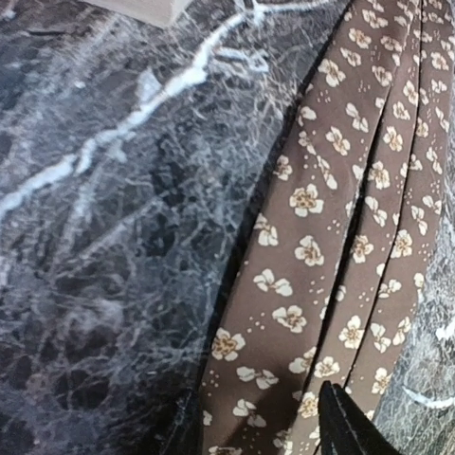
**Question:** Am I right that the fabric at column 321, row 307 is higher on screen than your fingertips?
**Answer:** yes

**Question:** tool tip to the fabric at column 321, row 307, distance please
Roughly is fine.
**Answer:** 4 cm

